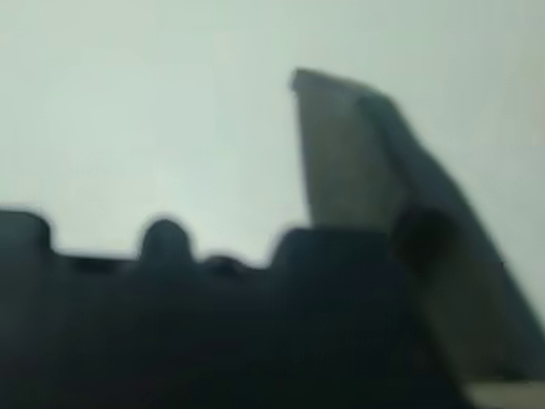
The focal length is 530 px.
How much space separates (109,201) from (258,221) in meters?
0.057

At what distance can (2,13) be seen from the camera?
11.13 inches

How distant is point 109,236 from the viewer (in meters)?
0.193

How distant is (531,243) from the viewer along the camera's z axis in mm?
191

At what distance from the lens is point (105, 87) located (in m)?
0.241

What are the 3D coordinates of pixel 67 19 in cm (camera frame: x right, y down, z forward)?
(-11.2, -10.4, 27.6)

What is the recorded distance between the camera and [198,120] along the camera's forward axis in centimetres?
22.7

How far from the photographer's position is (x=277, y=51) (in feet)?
0.825

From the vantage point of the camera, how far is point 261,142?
0.219 meters

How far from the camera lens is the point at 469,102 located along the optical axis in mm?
230

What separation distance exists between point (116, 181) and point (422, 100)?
0.126m

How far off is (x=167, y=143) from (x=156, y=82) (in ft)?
0.135

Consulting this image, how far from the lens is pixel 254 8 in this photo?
0.274 metres

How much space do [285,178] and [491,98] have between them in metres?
0.087

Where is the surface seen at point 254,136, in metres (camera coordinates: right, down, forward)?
(-0.007, -0.027, 0.221)

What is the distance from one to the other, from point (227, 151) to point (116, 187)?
0.047 m

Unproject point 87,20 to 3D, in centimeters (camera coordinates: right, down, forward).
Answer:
(-9.9, -10.1, 27.4)
